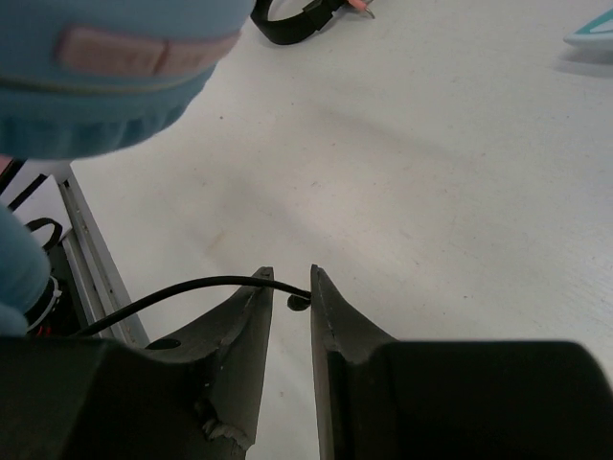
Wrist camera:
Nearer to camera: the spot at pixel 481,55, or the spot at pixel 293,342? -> In the depth comparison of the spot at pixel 481,55 and the spot at pixel 293,342, the closer one is the spot at pixel 293,342.
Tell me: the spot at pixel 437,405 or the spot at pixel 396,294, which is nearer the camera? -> In the comparison between the spot at pixel 437,405 and the spot at pixel 396,294, the closer to the camera is the spot at pixel 437,405.
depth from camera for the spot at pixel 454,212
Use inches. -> The spot at pixel 454,212 has a depth from the camera of 10.3 inches.
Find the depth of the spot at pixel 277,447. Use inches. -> The z-distance from the camera to the spot at pixel 277,447 is 9.3 inches.
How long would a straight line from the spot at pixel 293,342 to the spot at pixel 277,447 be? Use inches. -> Measured point to point, the spot at pixel 293,342 and the spot at pixel 277,447 are 2.6 inches apart.
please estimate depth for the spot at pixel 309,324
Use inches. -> From the viewpoint of this photo, the spot at pixel 309,324 is 10.7 inches away.
